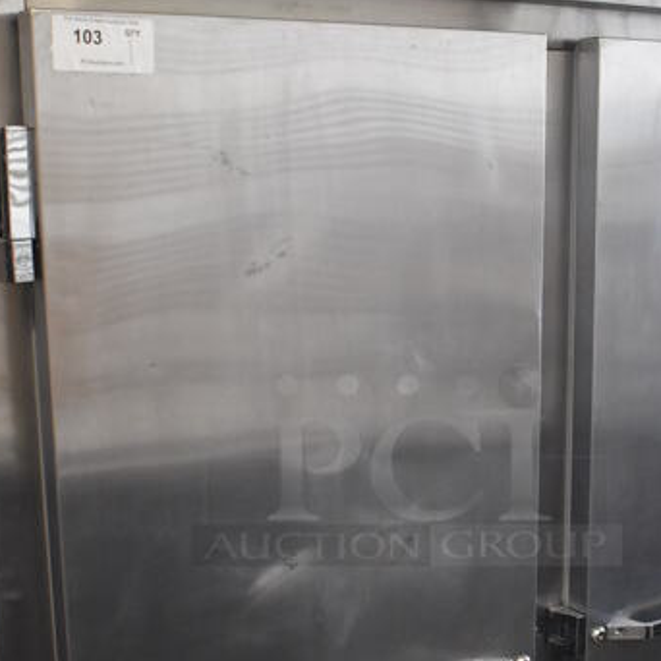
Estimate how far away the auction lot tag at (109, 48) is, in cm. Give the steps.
Endpoints: (50, 44), (155, 46)
Actual size ≈ 10.1 cm
Size in the image = √((155 - 50)² + (46 - 44)²) = 105 px
Focal length ≈ 1320 px
Depth = focal length · actual size / size in the image = 1320 · 10.1 / 105 = 127.0 cm
